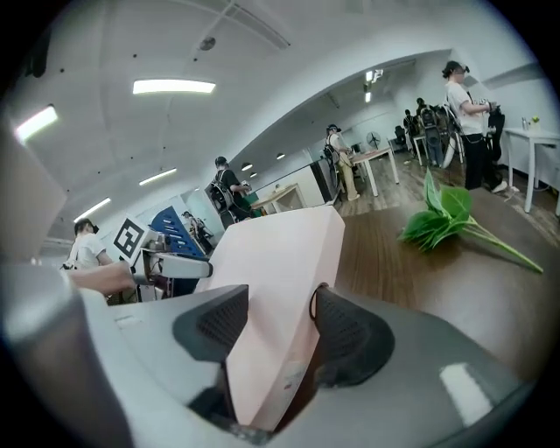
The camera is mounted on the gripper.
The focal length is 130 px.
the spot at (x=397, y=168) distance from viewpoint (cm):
284
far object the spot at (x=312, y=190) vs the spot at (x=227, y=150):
spot at (x=227, y=150)
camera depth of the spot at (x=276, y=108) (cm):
217
